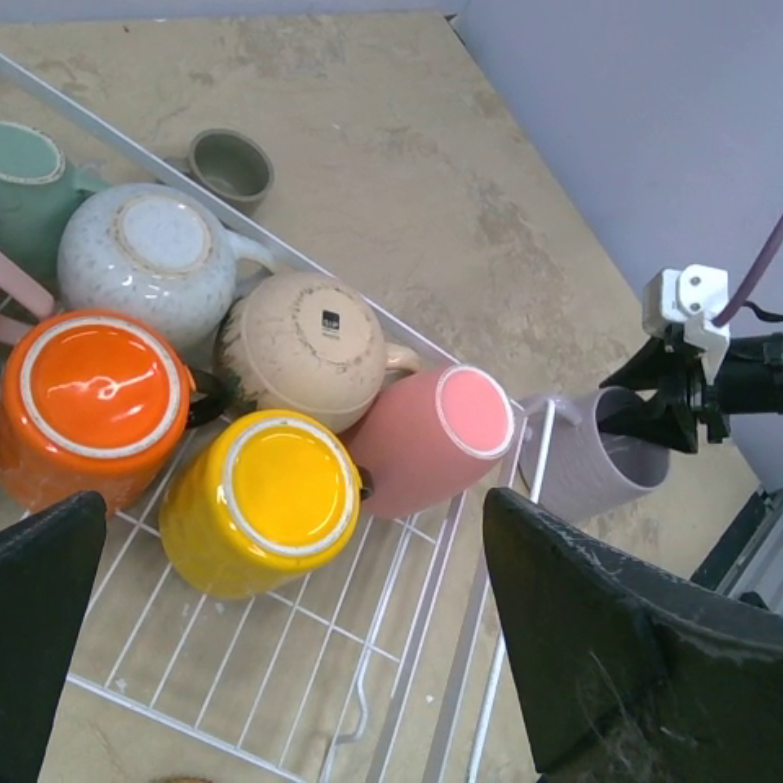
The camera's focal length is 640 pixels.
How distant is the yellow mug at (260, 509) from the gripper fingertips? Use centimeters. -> about 15.6 centimetres
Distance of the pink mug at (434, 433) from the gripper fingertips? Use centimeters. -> about 20.8 centimetres
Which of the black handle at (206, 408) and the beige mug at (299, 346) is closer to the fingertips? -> the beige mug
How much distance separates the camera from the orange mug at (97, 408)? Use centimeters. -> about 28.1 centimetres
